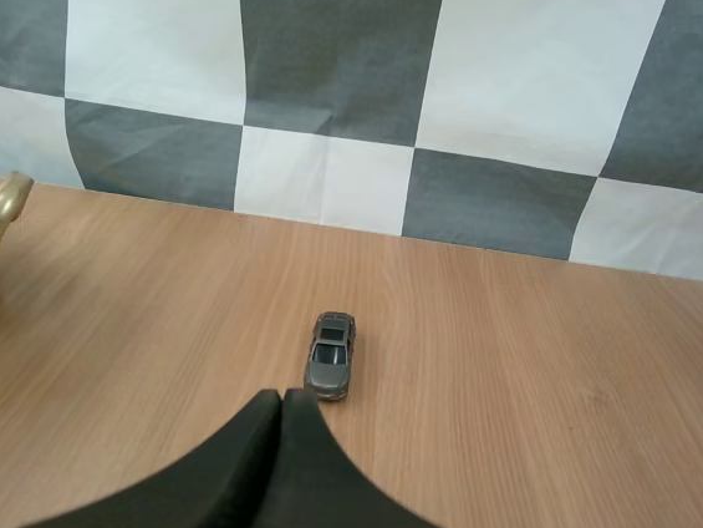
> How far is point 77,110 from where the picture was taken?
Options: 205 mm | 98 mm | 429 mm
429 mm
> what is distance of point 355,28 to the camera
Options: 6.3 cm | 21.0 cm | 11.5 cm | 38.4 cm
38.4 cm
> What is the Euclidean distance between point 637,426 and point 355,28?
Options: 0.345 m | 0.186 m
0.345 m
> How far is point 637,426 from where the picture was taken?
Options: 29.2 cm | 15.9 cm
29.2 cm
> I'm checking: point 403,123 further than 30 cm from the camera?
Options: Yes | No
Yes
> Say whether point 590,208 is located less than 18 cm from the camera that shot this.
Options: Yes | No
No
